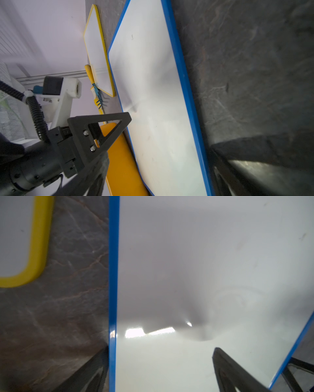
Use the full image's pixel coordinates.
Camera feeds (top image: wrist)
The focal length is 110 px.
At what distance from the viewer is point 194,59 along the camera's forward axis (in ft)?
0.283

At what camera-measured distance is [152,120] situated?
0.517 ft

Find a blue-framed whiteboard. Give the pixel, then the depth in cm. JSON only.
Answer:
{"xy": [152, 84], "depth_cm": 13.7}

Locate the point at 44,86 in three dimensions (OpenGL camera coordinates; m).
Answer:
(-0.166, 0.013, -0.161)

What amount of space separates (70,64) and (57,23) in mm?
259

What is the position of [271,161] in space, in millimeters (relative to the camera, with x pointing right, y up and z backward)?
(65, -35, -63)

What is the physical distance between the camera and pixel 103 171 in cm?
9.1

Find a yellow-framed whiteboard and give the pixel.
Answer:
(96, 50)

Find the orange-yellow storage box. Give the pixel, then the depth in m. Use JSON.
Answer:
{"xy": [122, 161], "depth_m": 0.272}

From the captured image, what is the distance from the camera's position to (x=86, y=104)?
667 mm

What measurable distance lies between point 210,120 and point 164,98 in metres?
0.053

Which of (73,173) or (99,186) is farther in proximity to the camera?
(73,173)

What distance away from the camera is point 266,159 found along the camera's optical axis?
65mm

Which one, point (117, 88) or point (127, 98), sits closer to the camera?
point (127, 98)

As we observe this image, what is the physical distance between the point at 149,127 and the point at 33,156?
152mm

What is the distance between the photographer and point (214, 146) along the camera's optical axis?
0.090 m

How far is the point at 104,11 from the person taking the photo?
0.209 meters

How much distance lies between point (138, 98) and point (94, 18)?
0.775 feet

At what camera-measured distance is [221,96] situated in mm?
76

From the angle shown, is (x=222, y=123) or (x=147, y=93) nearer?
(x=222, y=123)
